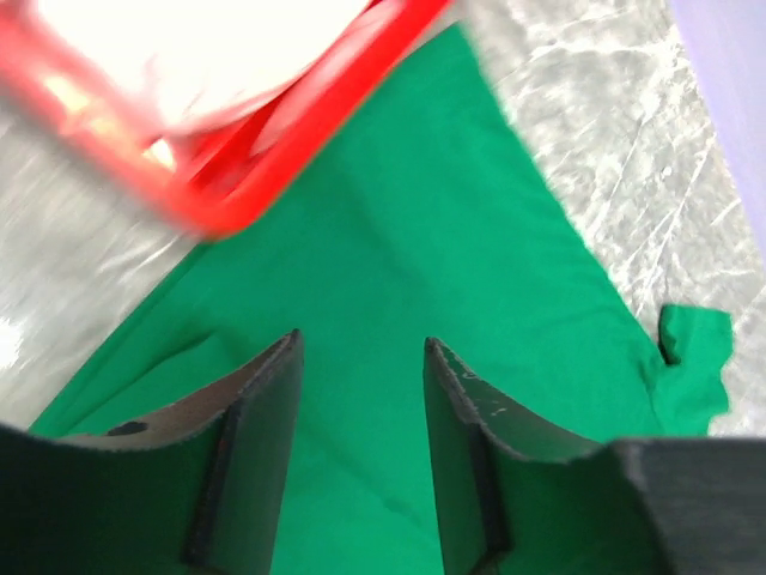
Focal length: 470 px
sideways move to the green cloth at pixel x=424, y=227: 1.2 inches to the right.
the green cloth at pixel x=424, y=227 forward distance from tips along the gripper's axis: 5.6 inches.
